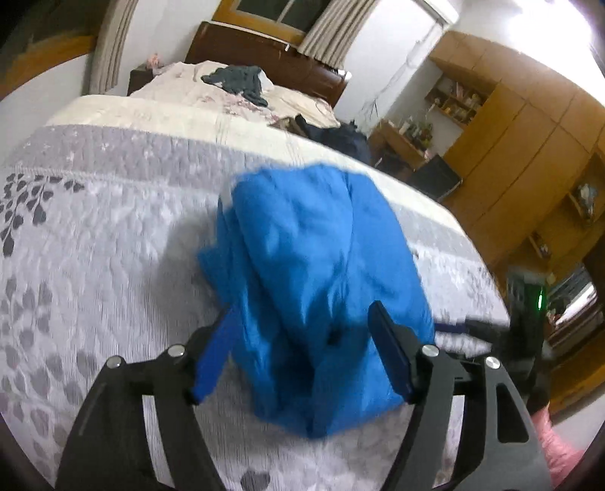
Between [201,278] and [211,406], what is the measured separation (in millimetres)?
125

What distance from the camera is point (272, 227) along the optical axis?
6.08 inches

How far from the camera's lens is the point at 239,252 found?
0.166m

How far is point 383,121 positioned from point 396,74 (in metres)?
0.727

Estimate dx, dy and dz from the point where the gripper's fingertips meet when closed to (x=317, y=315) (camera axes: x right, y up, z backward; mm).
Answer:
(8, -7, -7)

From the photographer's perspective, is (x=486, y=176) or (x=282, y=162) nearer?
(x=282, y=162)

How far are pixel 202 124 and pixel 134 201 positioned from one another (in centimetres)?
27.3

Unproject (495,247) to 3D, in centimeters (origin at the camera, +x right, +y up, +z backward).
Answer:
(150.0, -0.3, -135.7)

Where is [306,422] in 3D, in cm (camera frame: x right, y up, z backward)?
(0.2, -11.6, -12.2)

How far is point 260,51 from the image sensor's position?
1765 mm

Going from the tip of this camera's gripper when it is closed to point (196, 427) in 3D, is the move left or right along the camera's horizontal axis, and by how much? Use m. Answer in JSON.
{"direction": "left", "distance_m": 0.029}

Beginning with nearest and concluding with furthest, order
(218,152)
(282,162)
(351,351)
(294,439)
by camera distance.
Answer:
(351,351) → (294,439) → (218,152) → (282,162)

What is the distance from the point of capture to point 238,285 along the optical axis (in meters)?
0.153

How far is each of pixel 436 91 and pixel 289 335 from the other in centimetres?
361.7

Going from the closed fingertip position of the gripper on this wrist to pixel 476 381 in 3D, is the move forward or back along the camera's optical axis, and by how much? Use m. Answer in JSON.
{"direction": "back", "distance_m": 0.073}

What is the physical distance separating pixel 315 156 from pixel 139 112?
1.426ft

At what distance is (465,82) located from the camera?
1782 millimetres

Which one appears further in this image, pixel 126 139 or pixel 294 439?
pixel 126 139

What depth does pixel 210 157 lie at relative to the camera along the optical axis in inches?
13.44

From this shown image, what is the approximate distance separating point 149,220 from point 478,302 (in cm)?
75.2

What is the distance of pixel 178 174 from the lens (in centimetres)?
28.3

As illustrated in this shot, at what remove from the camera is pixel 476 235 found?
1523 mm

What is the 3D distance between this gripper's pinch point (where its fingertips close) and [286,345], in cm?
3.3

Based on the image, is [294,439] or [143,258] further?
[143,258]

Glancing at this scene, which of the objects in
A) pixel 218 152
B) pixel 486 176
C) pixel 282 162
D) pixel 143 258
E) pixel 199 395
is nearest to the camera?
pixel 199 395

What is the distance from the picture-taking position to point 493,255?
53.96 inches

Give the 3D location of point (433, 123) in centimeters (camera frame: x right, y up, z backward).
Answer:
(174.8, 167.9, -244.3)
